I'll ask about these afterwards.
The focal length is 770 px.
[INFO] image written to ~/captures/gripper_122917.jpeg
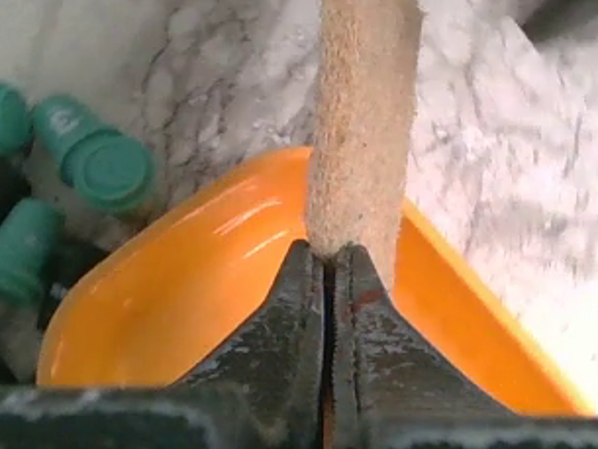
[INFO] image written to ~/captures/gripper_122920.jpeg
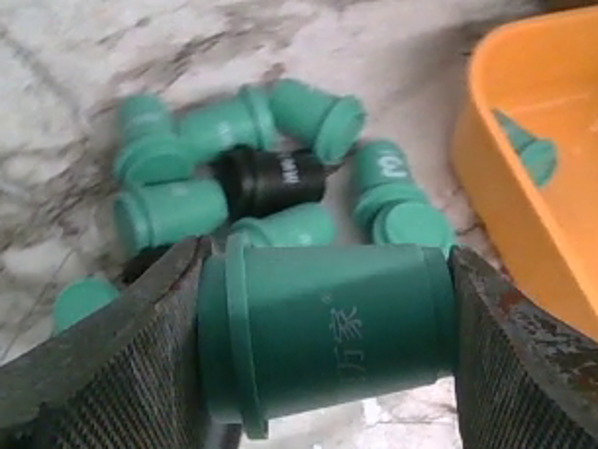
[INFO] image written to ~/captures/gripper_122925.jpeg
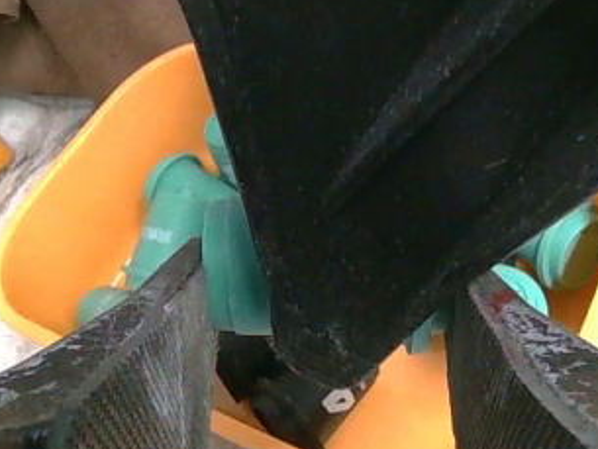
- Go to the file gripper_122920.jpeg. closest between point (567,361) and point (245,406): Point (567,361).
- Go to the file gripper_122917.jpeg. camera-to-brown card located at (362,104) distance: 13.9 centimeters.
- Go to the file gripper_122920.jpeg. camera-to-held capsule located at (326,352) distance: 12.9 centimeters.
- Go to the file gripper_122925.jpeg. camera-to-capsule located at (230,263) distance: 13.6 centimeters.
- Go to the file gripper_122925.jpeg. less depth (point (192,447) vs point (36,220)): Point (192,447).
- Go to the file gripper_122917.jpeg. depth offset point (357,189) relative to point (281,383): 5.9 centimeters.
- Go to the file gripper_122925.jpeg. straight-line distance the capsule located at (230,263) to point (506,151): 5.6 centimeters.
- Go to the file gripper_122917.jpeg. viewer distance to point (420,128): 39.3 centimeters.
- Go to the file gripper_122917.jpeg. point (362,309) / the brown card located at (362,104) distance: 4.6 centimeters.
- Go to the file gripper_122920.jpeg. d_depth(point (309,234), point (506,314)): 23.3 centimeters.
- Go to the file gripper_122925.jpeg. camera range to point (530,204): 10.1 centimeters.
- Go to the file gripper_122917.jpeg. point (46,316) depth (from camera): 34.7 centimeters.
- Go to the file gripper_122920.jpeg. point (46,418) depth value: 7.2 centimeters.
